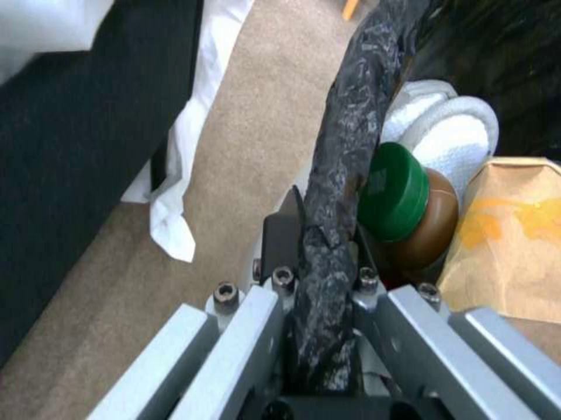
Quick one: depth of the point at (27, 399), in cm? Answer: It's roughly 33.8 cm from the lens.
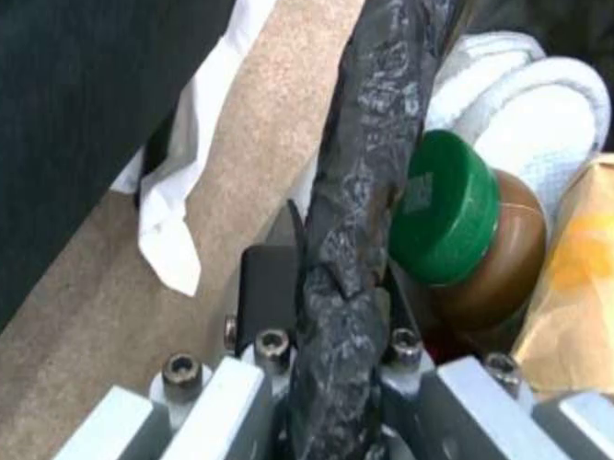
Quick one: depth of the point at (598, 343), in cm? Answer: It's roughly 14.7 cm from the lens.
